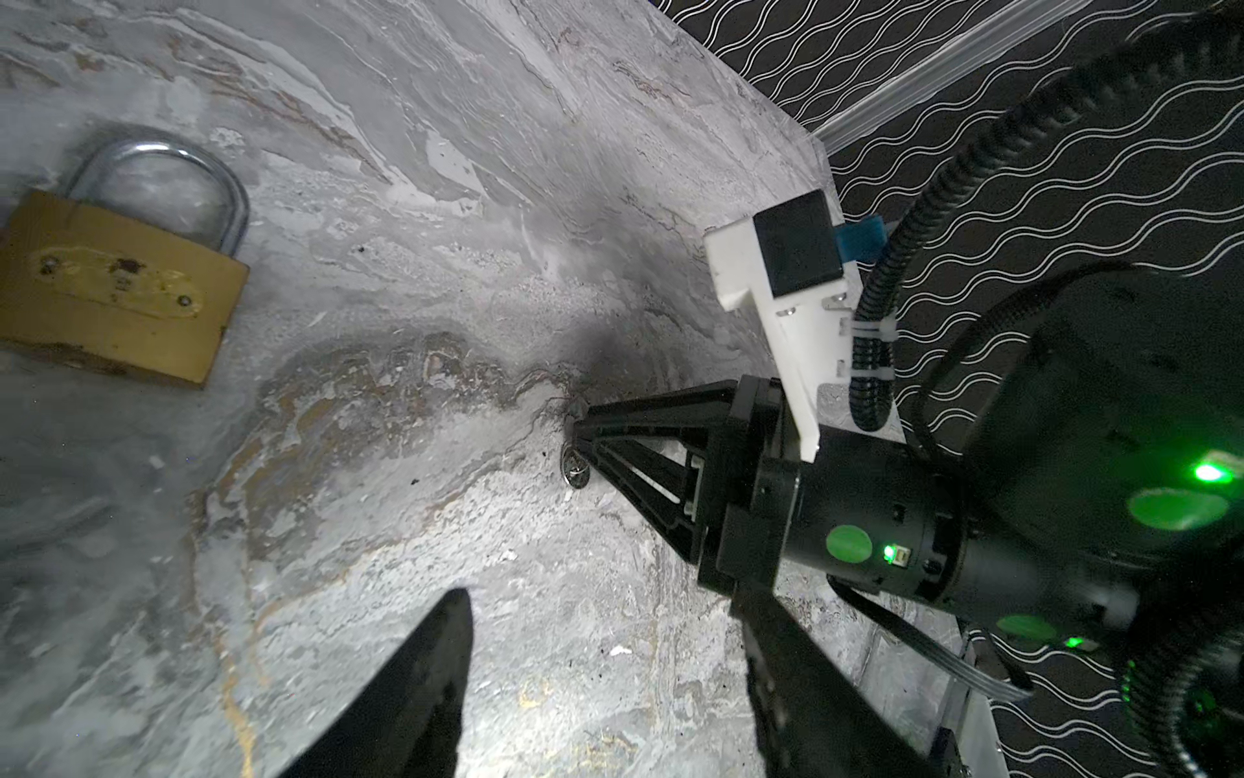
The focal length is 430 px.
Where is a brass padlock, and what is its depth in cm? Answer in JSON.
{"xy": [118, 298], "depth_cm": 12.0}
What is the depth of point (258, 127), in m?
0.166
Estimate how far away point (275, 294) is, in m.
0.158
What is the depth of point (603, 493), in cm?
23.8
